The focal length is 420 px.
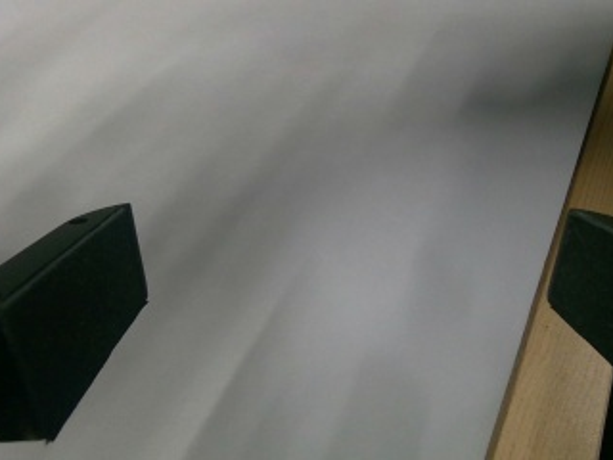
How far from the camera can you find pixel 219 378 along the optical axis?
133 millimetres

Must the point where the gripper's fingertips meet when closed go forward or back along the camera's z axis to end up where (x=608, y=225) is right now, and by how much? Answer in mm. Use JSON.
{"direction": "back", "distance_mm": 34}

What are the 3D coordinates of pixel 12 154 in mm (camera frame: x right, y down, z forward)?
(-139, -36, 199)

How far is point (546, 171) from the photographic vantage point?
0.172 metres

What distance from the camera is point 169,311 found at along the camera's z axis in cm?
14.7

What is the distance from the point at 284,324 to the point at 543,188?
0.118 m

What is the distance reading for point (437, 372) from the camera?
0.128m

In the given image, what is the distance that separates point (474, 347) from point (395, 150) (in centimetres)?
9.1

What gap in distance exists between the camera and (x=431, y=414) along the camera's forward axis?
12.1cm

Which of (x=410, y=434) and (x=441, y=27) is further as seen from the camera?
(x=441, y=27)

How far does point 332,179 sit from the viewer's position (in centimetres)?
17.8

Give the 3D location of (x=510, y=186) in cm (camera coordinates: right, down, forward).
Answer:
(8.4, -1.8, 16.8)

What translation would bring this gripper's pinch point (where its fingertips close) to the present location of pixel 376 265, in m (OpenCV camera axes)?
(0.013, 0.011, 0.040)

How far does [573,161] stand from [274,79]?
147mm

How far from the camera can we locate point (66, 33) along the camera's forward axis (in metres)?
0.261

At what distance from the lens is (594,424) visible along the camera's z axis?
11.7 centimetres

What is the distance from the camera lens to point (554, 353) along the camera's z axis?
12.9 cm

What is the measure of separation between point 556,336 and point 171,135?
179 mm

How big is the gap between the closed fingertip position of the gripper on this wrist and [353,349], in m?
0.044

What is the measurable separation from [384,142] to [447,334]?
0.300 ft

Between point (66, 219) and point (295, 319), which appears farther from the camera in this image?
point (66, 219)

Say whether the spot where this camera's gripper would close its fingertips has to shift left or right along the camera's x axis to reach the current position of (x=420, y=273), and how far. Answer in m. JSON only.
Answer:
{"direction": "right", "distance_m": 0.028}

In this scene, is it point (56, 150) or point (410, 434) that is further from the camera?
point (56, 150)

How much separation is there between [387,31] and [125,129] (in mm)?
154

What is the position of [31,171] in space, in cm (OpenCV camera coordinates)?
(-12.5, -2.7, 19.2)

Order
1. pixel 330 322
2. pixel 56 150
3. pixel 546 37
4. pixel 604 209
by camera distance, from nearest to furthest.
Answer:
pixel 330 322 → pixel 604 209 → pixel 56 150 → pixel 546 37

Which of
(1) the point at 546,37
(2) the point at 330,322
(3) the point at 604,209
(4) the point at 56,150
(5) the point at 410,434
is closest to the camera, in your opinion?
(5) the point at 410,434
